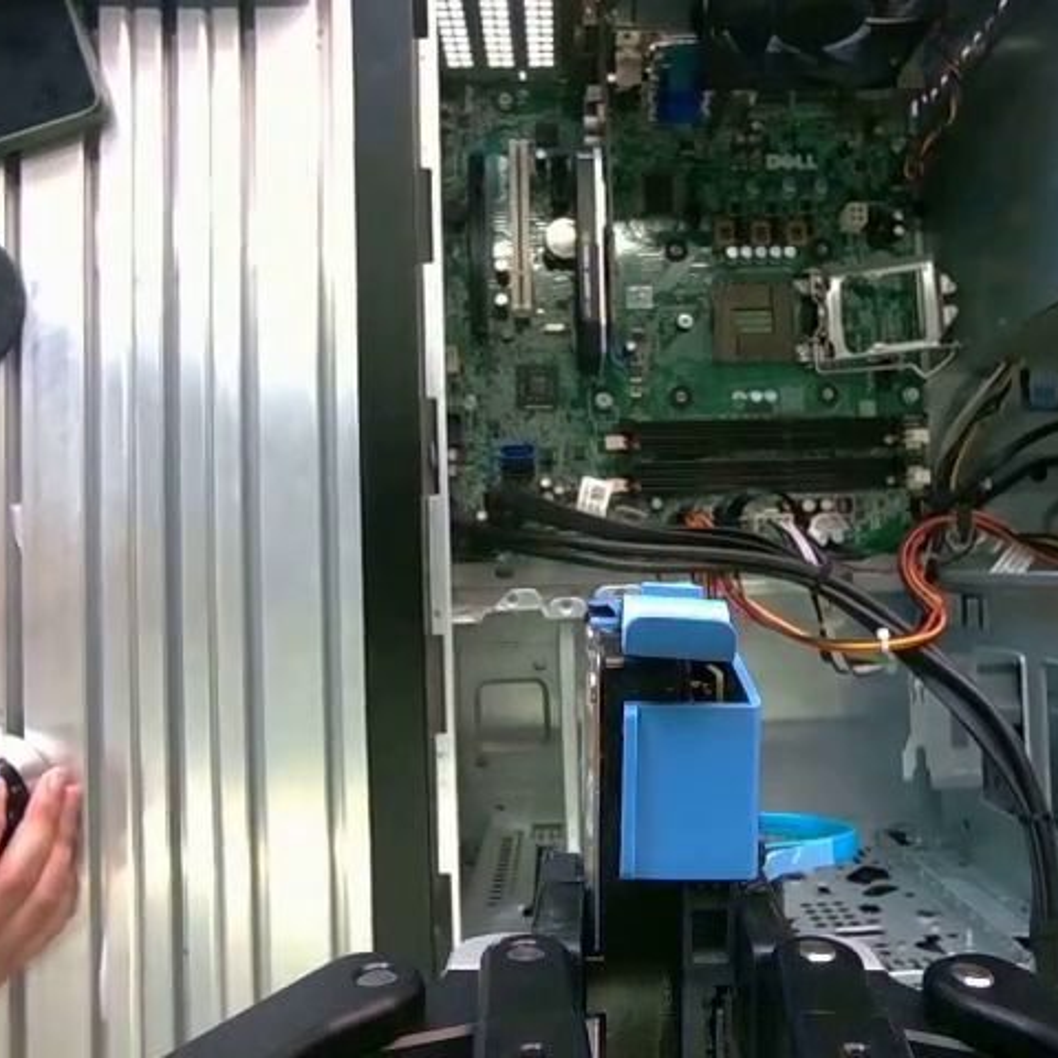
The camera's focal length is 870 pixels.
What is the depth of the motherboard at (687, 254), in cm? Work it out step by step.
Actual span ≈ 22.2 cm
Edges: (684, 42), (692, 510)
Apparent span = √((692 − 684)² + (510 − 42)²) = 468 px
Depth = focal length × actual span ÷ apparent span = 870 × 22.2 ÷ 468 = 41.3 cm
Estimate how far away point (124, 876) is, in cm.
43.4
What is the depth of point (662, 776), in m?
0.123
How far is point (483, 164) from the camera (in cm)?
43.3
